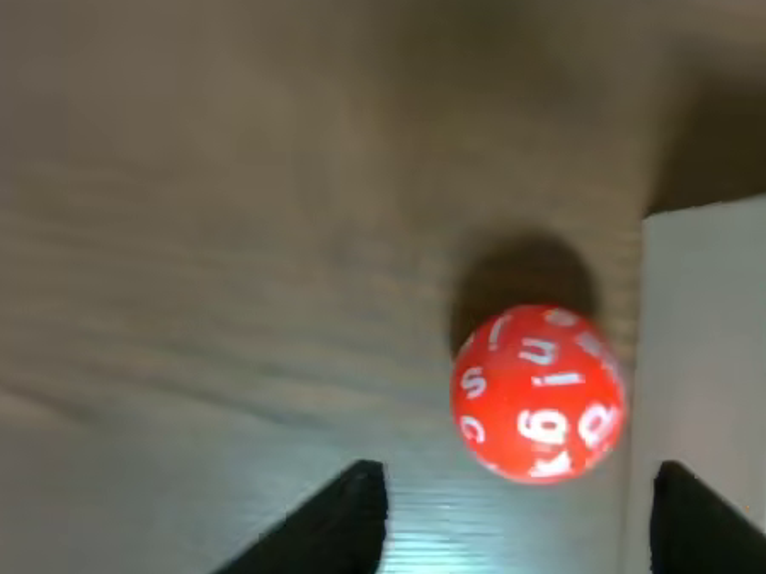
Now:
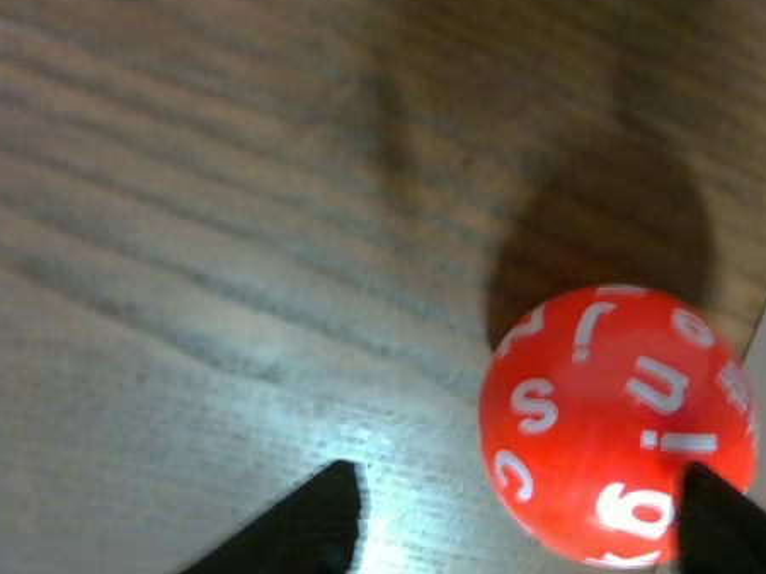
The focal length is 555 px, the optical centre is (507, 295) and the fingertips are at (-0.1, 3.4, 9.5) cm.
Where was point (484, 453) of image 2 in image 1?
[456, 423]
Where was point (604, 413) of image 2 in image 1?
[509, 373]
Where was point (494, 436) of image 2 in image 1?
[457, 409]
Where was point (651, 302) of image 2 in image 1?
[533, 309]
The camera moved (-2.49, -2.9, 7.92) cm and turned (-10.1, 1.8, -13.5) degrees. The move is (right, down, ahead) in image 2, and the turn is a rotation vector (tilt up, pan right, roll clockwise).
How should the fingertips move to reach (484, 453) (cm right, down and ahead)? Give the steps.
Same point in image 1: (456, 423)
Lens distortion: small
With the camera's turn undone = (456, 423) rotated by (10.1, -1.8, 13.5) degrees = (423, 307)
Shift in y = 307 - 453 = -146 px
Pixels from centre = 307 - 295 = 12 px
Depth = (focal length * move down - pixels from centre * move ahead) / shift = (555 * (-2.9) - 12 * 7.92) / (-146) = (-1609.5 - 95.04) / (-146) = -1704.54 / (-146) = 11.7 cm
Right of the camera = (x - centre x) * depth / focal length = (484 - 507) * 11.7 / 555 = -0.5 cm
Down from the camera = (y - centre y) * depth / focal length = (453 - 295) * 11.7 / 555 = 3.3 cm
From the fingertips = (right, down, depth) - fingertips = (-0.5, 3.3, 11.7) - (-0.1, 3.4, 9.5) = (-0.4, -0.1, 2.2) cm
Between the fingers? no
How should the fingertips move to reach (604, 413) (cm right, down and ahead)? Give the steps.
Same point in image 1: (509, 373)
Lens distortion: small
With the camera's turn undone = (509, 373) rotated by (10.1, -1.8, 13.5) degrees = (485, 272)
Shift in y = 272 - 413 = -141 px
Pixels from centre = 272 - 295 = -23 px
Depth = (focal length * move down - pixels from centre * move ahead) / shift = (555 * (-2.9) - (-23) * 7.92) / (-141) = (-1609.5 - (-182.16)) / (-141) = -1427.34 / (-141) = 10.1 cm
Right of the camera = (x - centre x) * depth / focal length = (604 - 507) * 10.1 / 555 = 1.8 cm
Down from the camera = (y - centre y) * depth / focal length = (413 - 295) * 10.1 / 555 = 2.1 cm
From the fingertips = (right, down, depth) - fingertips = (1.8, 2.1, 10.1) - (-0.1, 3.4, 9.5) = (1.9, -1.3, 0.6) cm
Between the fingers? maybe
